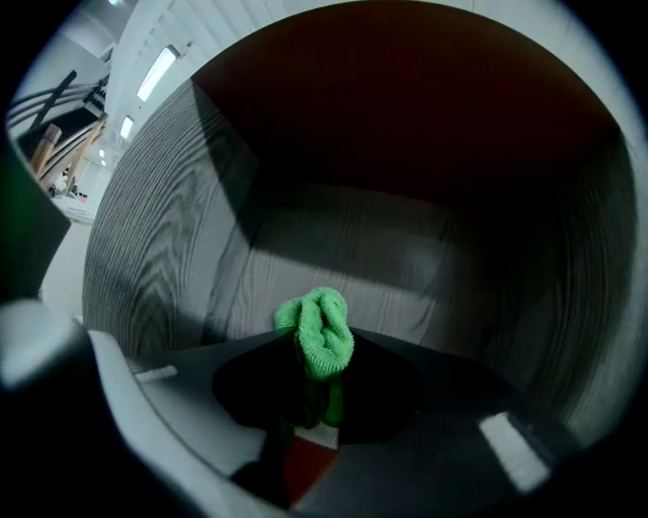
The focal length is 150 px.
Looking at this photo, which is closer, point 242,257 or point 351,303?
point 351,303

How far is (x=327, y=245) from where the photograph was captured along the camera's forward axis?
13.7 cm

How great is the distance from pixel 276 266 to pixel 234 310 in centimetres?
7.1

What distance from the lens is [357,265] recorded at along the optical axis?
4.99 inches

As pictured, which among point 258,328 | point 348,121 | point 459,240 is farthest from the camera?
point 258,328

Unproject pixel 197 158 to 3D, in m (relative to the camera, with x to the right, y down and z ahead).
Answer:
(-0.088, -0.067, 0.078)

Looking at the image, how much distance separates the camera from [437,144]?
0.214ft

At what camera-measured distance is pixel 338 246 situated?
13.4 centimetres

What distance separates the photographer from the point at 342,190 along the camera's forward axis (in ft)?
0.472

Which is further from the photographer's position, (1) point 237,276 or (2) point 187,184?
(1) point 237,276

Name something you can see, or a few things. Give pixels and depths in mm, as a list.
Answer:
- green cloth [322,340]: 72 mm

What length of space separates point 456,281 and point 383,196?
0.099 metres

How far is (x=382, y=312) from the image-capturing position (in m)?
0.114

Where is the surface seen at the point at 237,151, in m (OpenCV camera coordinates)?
(-0.074, -0.089, 0.106)

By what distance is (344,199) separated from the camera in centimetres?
14.1

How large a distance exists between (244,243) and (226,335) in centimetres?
10.7

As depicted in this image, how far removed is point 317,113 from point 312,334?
0.410ft

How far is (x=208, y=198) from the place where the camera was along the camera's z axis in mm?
97
